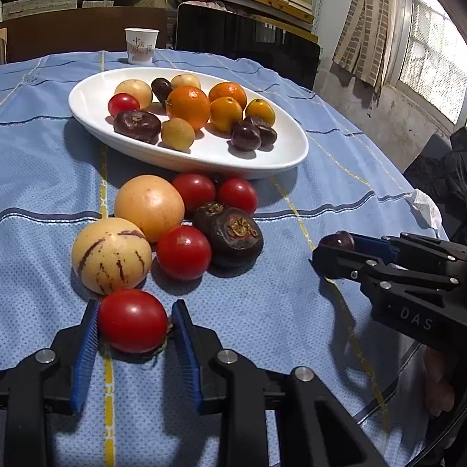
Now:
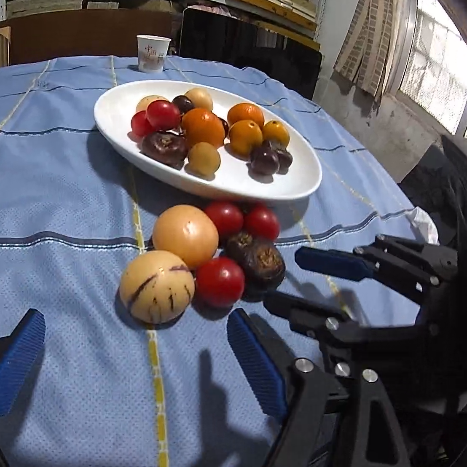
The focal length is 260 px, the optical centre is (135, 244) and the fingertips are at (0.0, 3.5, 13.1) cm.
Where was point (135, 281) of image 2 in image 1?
[82, 246]
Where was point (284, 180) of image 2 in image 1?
[267, 155]
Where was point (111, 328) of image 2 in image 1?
[63, 299]
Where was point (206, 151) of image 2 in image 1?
[177, 124]
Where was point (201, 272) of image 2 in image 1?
[161, 242]
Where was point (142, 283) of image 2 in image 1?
[88, 248]
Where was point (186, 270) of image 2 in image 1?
[140, 237]
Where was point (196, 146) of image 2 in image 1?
[168, 121]
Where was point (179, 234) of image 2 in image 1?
[138, 202]
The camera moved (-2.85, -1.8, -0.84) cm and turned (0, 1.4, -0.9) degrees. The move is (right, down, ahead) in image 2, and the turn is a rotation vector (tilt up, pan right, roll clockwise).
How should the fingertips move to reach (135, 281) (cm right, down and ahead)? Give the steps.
In image 1: (82, 246)
Lens distortion: small
Without the rotation = (82, 246) rotated by (0, -1.4, 0.9) degrees = (75, 245)
Shift in x = 75 - 135 = -60 px
Pixels from centre = 75 - 135 = -60 px
Depth = (focal length * move right - pixels from centre * move ahead) / shift = (260 * (-2.85) - (-60) * (-0.84)) / (-60) = (-741 - 50.4) / (-60) = -791.4 / (-60) = 13.2 cm
Right of the camera = (x - centre x) * depth / focal length = (135 - 135) * 13.2 / 260 = 0.0 cm
Down from the camera = (y - centre y) * depth / focal length = (281 - 244) * 13.2 / 260 = 1.9 cm
Offset = (right, down, depth) - fingertips = (0.0, 1.9, 13.2) - (0.0, 3.5, 13.1) = (0.0, -1.6, 0.1) cm
Would the fingertips close on that exact spot? maybe
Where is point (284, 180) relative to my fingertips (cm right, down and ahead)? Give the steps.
In image 1: (267, 155)
Lens distortion: too large to triangulate
Depth ~ 23.7 cm
Right of the camera ~ 15.8 cm
Down from the camera ~ -6.8 cm
Offset = (right, down, depth) - fingertips = (15.8, -6.8, 23.7) - (0.0, 3.5, 13.1) = (15.8, -10.3, 10.6) cm
Would the fingertips close on that exact spot? no
